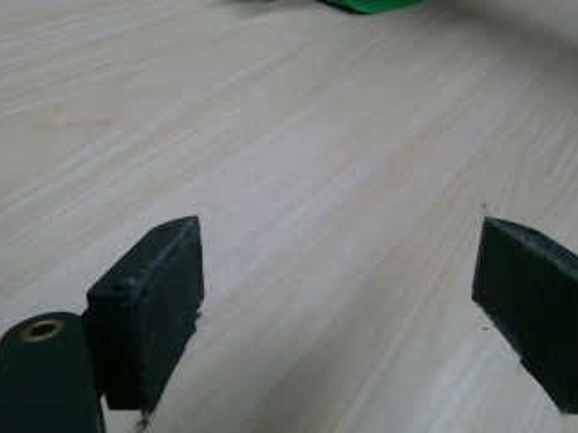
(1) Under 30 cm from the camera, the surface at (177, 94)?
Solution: Yes.
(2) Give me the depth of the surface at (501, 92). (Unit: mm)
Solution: About 250 mm.
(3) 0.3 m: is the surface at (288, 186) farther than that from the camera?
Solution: No.
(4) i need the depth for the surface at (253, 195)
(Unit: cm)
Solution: About 17.1 cm.
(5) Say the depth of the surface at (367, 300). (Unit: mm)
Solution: About 152 mm.
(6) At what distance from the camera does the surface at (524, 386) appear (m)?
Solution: About 0.142 m.
